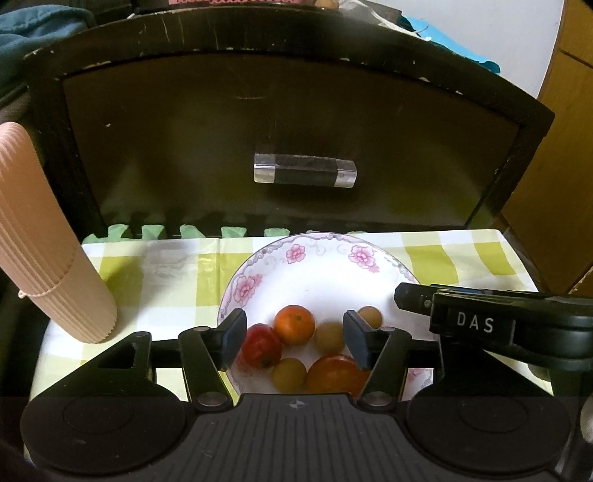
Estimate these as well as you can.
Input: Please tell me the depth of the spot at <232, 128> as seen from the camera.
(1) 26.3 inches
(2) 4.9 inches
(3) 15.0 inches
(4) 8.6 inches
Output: (4)
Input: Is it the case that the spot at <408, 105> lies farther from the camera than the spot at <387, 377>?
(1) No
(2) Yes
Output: (2)
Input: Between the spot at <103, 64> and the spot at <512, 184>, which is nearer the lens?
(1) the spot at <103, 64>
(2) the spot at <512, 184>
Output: (1)
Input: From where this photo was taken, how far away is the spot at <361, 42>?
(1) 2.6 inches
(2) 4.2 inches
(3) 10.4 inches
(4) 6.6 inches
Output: (4)
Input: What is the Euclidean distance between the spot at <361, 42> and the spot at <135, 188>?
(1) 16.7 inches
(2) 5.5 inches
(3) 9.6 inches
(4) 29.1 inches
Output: (3)
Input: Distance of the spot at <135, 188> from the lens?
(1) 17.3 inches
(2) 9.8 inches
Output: (2)
